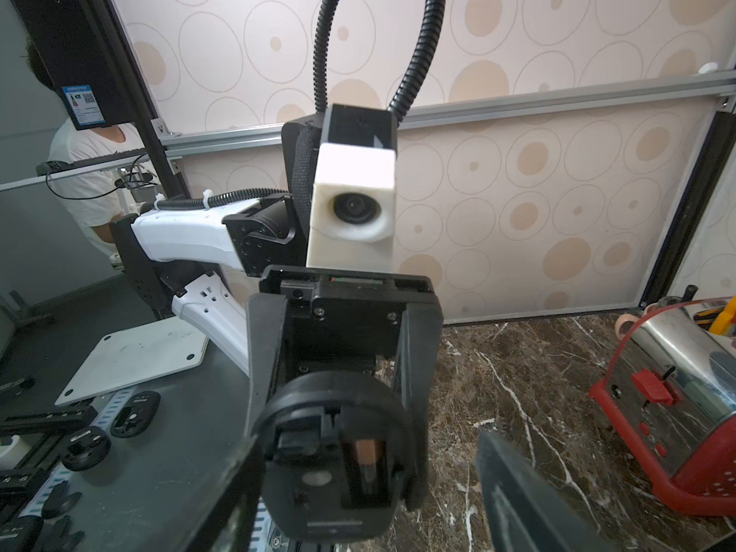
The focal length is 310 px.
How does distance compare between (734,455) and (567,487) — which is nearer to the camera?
(734,455)

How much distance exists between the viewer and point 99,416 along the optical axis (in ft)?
2.008

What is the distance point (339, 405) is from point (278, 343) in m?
0.056

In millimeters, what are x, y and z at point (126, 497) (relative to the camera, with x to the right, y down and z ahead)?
(-376, 323, 486)

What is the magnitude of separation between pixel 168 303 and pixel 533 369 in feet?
2.054

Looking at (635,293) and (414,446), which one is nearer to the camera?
(414,446)

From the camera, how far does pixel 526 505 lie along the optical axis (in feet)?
0.222

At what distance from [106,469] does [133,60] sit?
0.637 m

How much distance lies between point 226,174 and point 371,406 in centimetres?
62.0

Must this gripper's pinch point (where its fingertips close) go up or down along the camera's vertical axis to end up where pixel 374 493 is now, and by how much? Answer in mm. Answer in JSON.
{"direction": "down", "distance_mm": 31}

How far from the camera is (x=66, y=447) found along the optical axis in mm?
528

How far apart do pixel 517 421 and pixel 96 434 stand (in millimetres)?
732

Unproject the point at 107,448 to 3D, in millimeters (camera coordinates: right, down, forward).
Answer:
(-454, 281, 542)

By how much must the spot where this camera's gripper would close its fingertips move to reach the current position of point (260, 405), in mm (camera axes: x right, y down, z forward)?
(-45, -1, 32)

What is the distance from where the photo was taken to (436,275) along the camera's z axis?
725 millimetres

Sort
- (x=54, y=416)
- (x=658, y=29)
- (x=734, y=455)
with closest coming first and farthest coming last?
(x=734, y=455)
(x=658, y=29)
(x=54, y=416)

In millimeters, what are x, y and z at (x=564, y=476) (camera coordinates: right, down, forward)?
(282, 268, 442)

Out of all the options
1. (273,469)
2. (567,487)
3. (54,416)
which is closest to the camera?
(273,469)

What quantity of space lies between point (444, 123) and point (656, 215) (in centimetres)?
51.1

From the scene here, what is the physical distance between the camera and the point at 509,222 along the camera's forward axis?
2.160 feet

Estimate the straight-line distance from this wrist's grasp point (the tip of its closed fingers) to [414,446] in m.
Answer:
0.022

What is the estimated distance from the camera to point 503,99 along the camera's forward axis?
51.6cm

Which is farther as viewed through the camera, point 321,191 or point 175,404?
point 175,404

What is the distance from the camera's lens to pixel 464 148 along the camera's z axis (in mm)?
583

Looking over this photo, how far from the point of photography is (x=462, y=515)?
0.418m

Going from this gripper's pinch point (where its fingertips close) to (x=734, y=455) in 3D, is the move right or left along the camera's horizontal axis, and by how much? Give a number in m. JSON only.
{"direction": "right", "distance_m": 0.392}

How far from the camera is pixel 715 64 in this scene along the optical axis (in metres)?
0.502
